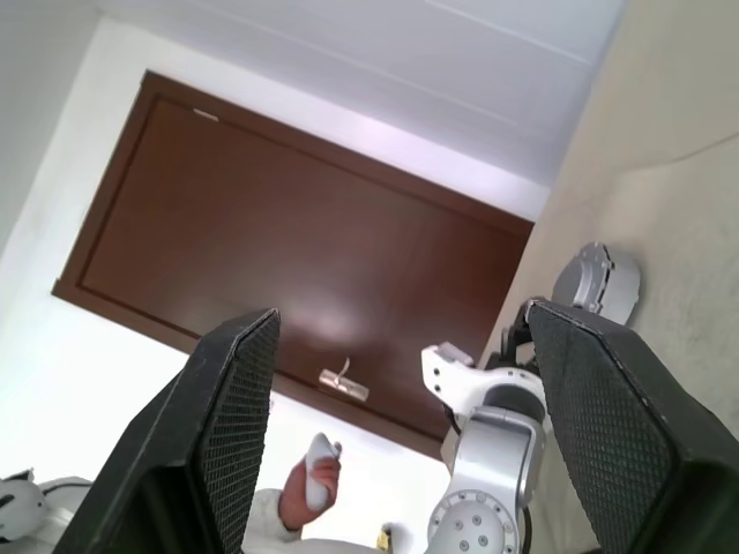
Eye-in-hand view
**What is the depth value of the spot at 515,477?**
The spot at 515,477 sits about 25 cm away.

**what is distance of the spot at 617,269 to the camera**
33 cm.

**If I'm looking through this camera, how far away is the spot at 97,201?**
Around 138 cm.

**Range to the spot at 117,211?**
About 138 cm from the camera.

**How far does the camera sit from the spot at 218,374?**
7 cm or so.

